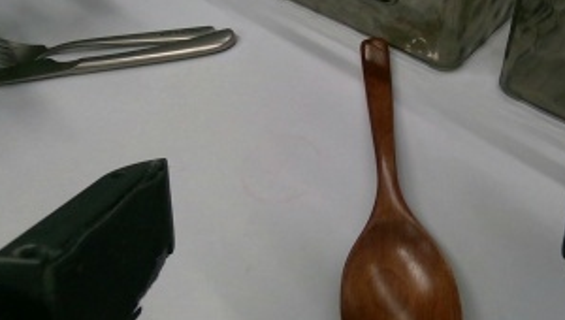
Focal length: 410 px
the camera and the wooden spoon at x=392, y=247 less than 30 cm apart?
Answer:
Yes
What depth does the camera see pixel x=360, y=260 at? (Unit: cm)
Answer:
14.9 cm
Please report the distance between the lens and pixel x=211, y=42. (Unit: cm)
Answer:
26.7 cm
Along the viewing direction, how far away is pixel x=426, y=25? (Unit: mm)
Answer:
196 mm
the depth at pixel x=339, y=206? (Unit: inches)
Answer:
7.0 in
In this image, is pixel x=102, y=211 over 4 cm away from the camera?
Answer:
Yes
